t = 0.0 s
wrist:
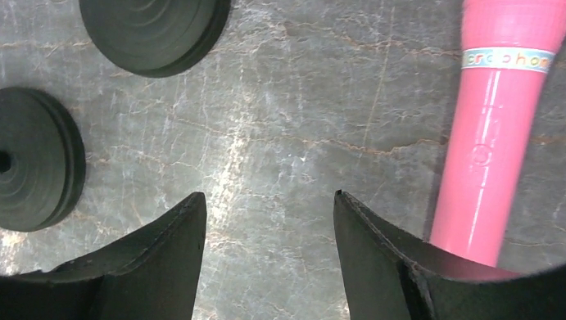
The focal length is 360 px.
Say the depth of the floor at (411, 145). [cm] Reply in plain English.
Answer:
It's roughly 20.8 cm from the lens.
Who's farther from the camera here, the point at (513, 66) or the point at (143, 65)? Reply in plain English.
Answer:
That's the point at (143, 65).
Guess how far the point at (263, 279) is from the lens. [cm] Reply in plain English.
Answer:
It's roughly 23.8 cm from the lens.
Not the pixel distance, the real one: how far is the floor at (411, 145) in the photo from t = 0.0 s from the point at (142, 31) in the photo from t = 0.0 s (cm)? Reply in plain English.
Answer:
About 18.2 cm apart.
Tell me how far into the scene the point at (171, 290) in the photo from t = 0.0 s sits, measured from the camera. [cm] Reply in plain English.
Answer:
Roughly 9.7 cm from the viewpoint.
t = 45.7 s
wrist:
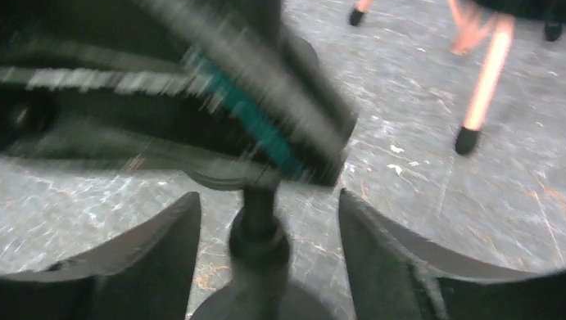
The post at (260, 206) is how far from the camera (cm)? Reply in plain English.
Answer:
Maybe 11.5 cm.
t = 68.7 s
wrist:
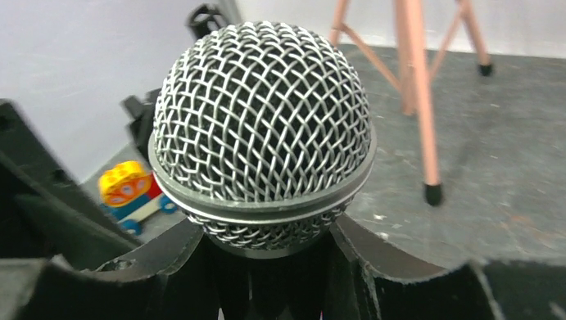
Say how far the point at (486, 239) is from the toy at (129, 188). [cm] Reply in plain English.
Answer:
Roughly 42.2 cm in a straight line.
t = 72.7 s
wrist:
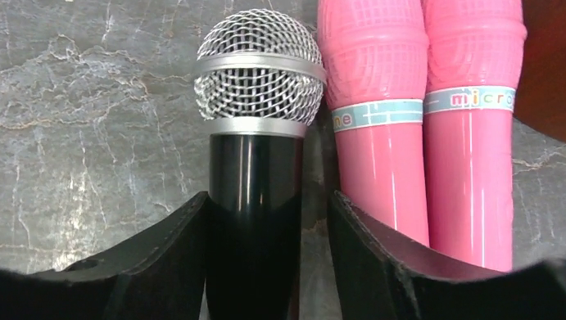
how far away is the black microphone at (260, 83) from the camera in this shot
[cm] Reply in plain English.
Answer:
It's 11.7 cm away.
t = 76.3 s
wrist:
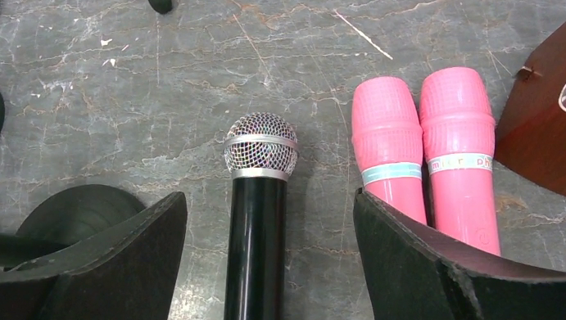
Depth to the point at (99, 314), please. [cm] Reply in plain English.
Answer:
About 7.4 cm.
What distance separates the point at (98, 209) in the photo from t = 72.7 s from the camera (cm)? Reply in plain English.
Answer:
I'd say 14.6 cm.
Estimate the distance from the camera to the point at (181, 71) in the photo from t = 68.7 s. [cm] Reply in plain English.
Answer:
Close to 7.8 cm.
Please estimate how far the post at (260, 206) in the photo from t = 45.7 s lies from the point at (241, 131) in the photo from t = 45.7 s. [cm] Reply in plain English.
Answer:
Roughly 4.2 cm.
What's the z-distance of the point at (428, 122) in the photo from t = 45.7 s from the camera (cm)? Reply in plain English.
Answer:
I'd say 37.0 cm.
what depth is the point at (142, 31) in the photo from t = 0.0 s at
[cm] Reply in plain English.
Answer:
Close to 22.5 cm.
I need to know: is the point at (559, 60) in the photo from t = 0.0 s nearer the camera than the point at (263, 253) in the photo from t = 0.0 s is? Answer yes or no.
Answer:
yes
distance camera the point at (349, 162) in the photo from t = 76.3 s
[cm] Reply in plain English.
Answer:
It's 25.8 cm away.
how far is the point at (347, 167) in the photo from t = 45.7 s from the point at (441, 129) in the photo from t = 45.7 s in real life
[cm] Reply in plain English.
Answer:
Best guess: 11.1 cm.
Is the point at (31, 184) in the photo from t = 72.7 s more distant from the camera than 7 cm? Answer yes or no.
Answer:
yes
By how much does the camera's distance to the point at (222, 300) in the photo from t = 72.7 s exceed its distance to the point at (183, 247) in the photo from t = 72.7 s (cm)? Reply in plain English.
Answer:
Roughly 2.3 cm.
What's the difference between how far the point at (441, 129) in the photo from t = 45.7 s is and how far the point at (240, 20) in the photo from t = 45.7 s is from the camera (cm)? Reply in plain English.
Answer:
Estimated 30.0 cm.
